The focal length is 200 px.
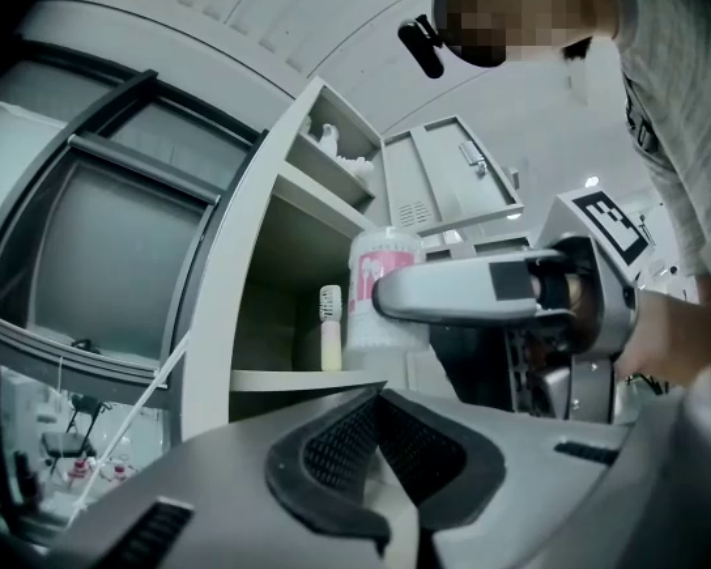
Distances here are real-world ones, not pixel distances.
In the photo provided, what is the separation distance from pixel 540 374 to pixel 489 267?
7.0cm

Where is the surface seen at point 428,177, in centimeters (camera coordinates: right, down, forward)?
(16.5, -25.5, 41.2)

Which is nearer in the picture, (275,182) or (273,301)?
(275,182)

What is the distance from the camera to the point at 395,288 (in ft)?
0.31

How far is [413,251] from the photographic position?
4.95 inches

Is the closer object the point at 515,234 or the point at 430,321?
the point at 430,321

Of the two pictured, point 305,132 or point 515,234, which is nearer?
point 515,234

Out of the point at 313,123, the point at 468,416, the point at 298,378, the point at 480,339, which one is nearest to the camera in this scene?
the point at 468,416

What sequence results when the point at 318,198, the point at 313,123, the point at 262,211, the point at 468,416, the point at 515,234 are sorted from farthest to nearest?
the point at 313,123
the point at 515,234
the point at 318,198
the point at 262,211
the point at 468,416

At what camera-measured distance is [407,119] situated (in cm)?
128.3

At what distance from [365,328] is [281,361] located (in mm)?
518

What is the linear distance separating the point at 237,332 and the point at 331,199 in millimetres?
417

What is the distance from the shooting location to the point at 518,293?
0.230ft

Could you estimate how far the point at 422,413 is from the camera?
72mm

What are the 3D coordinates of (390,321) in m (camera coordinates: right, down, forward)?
(0.019, 0.020, 0.105)

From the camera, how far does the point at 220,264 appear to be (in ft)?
0.45

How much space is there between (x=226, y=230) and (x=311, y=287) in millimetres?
409

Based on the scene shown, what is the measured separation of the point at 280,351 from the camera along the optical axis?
1.778 ft

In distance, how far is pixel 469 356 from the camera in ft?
0.41

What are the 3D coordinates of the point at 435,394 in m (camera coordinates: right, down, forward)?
(0.120, 0.168, 0.257)

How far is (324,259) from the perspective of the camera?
1.358ft

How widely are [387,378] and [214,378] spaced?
280 mm

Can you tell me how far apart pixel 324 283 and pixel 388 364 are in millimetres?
293
